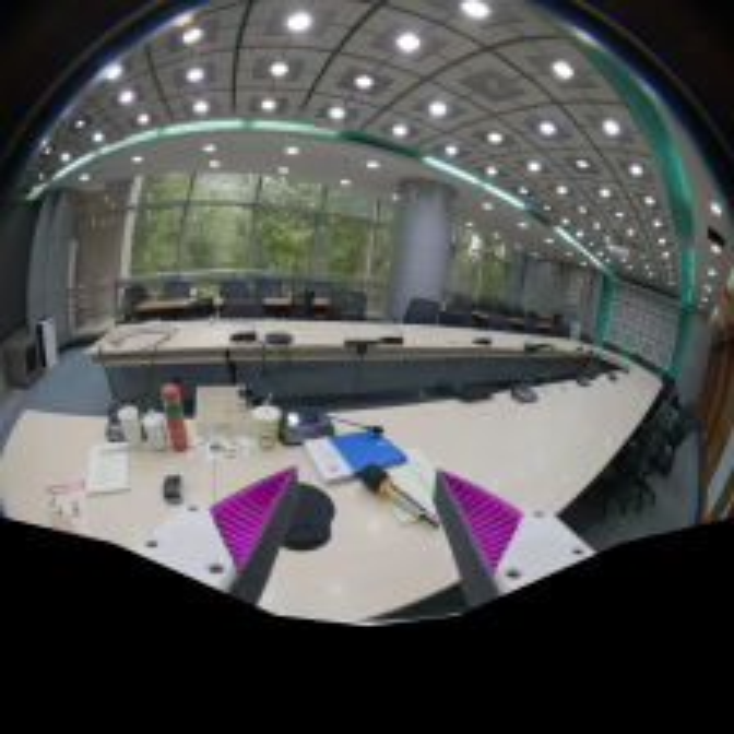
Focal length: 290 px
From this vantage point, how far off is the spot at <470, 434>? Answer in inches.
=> 45.8 in
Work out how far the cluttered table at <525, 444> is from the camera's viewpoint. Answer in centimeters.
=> 111.2 cm
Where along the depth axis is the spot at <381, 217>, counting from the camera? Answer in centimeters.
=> 578.6 cm
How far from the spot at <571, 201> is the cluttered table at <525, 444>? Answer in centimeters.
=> 465.1 cm
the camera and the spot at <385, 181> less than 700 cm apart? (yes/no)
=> yes
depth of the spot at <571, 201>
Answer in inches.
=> 127.0 in
